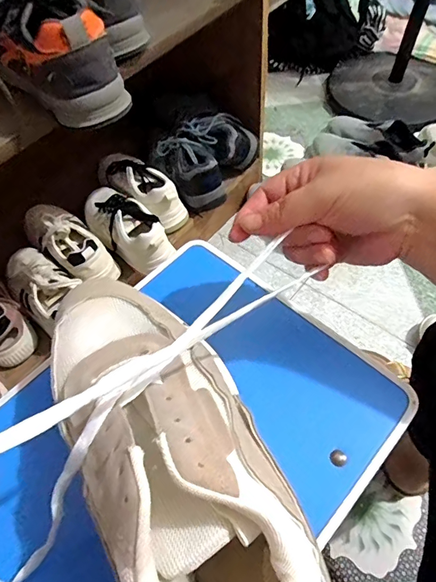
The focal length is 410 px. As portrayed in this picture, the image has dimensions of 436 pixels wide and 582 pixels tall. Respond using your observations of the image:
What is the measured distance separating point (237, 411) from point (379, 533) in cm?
53.2

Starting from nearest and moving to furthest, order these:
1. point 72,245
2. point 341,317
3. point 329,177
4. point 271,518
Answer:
1. point 271,518
2. point 329,177
3. point 72,245
4. point 341,317

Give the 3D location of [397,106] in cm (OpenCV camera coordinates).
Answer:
(50.3, -51.6, 115.3)

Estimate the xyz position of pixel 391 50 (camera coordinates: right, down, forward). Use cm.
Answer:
(53.9, -74.7, 128.1)

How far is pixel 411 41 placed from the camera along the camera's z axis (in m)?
1.10

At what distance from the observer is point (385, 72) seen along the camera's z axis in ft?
3.96

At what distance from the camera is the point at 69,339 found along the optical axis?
0.28 meters

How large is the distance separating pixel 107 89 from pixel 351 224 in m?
0.34

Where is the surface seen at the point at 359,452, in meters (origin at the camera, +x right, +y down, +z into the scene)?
(0.098, 0.112, 0.286)

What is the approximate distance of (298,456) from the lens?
11.22 inches

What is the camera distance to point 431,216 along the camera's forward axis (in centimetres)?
23.0

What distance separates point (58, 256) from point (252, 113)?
498mm

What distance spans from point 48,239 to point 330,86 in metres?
0.95

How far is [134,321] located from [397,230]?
7.09 inches

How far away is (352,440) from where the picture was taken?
0.29 m

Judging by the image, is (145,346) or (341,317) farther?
(341,317)

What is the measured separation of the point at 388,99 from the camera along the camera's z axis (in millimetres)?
1166

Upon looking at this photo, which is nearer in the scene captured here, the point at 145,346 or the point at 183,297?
the point at 145,346

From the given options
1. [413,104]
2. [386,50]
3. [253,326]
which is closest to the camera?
[253,326]

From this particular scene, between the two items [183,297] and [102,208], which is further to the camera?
[102,208]

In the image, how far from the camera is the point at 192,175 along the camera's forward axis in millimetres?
819

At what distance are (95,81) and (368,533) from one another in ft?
2.35

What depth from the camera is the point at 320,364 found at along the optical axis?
0.32m
